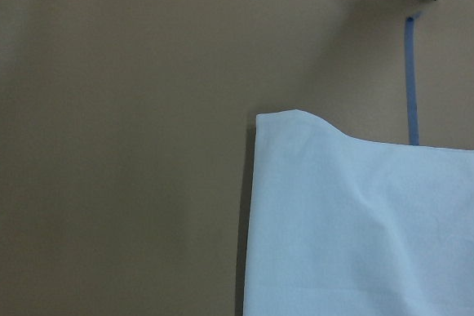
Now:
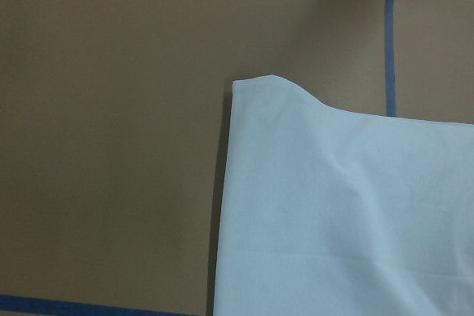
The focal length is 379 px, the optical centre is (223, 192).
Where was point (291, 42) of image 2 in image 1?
[312, 73]
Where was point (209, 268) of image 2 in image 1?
[236, 304]
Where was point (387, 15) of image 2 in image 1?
[408, 41]
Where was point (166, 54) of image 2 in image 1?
[189, 88]
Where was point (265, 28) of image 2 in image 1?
[286, 60]
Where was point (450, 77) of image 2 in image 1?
[473, 103]
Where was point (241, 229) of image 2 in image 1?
[268, 264]
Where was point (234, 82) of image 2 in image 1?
[258, 116]
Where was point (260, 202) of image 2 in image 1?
[286, 236]
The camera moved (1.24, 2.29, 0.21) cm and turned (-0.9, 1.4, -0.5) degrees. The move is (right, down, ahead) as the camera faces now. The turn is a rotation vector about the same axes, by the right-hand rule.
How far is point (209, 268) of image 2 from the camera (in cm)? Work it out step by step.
Same point in image 1: (236, 304)
Lens distortion: small
With the camera's turn undone = (236, 304) rotated by (0.9, -1.4, 0.5) degrees = (226, 298)
Disparity in y = 298 - 268 = 30 px
Pixels from centre = 298 - 192 = 106 px
Depth = (focal length * move down - pixels from centre * move ahead) / disparity = (379 * 2.29 - 106 * 0.21) / 30 = (867.91 - 22.26) / 30 = 845.65 / 30 = 28.2 cm
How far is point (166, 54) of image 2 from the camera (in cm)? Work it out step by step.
Same point in image 1: (189, 88)
Lens distortion: small
With the camera's turn undone = (189, 88) rotated by (0.9, -1.4, 0.5) degrees = (180, 81)
Disparity in y = 81 - 54 = 27 px
Pixels from centre = 81 - 192 = -111 px
Depth = (focal length * move down - pixels from centre * move ahead) / disparity = (379 * 2.29 - (-111) * 0.21) / 27 = (867.91 - (-23.31)) / 27 = 891.22 / 27 = 33.0 cm
